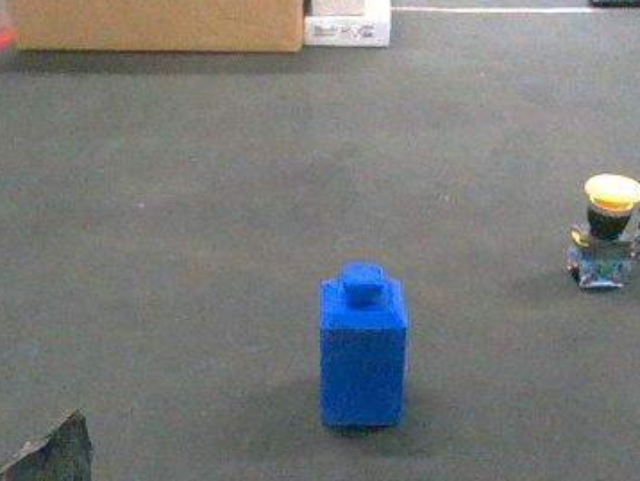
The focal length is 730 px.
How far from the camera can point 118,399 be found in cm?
42.9

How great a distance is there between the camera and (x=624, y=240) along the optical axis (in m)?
0.515

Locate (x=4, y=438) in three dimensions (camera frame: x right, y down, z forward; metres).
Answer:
(-0.178, 0.112, 0.402)

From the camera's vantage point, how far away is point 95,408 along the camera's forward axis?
0.422 m

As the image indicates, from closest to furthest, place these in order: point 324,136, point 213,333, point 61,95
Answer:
point 213,333, point 324,136, point 61,95

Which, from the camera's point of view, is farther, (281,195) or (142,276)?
(281,195)

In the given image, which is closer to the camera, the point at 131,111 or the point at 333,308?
the point at 333,308

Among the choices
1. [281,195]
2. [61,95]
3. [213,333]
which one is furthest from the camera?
[61,95]

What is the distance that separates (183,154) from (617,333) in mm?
481

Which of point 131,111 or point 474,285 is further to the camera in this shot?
point 131,111

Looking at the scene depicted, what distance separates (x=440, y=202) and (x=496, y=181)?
80 millimetres

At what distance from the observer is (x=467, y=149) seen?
79.3 cm

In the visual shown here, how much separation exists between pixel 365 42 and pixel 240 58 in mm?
208

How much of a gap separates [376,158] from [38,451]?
696 mm

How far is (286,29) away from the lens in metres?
1.130

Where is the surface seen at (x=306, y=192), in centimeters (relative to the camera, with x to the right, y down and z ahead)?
(-1.3, -4.5, 69.1)

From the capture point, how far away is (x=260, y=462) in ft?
1.259

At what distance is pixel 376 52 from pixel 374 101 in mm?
243

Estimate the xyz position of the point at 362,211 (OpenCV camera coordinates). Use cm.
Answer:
(3.8, -2.5, 65.4)

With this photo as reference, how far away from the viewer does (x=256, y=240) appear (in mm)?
605

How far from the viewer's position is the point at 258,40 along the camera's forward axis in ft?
3.730

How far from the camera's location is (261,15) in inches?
44.00

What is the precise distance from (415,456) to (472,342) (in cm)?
11.4
